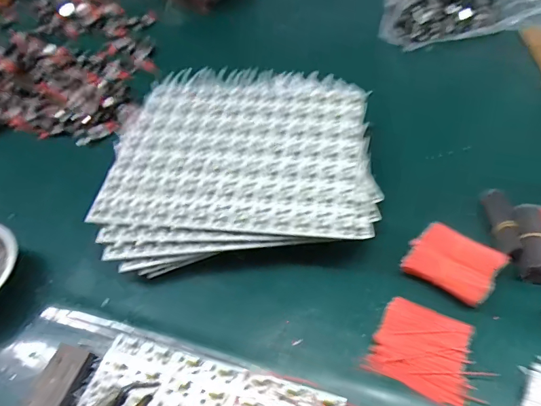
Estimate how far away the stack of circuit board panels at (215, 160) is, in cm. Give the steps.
Opposite edges: (84, 220), (369, 167)
Physical span: about 36.2 cm
Span in the image = sqrt((369 - 84)^2 + (220 - 167)^2) = 290 px
Focal length: about 410 px
Depth = focal length * physical span / span in the image = 410 * 36.2 / 290 = 51.2 cm
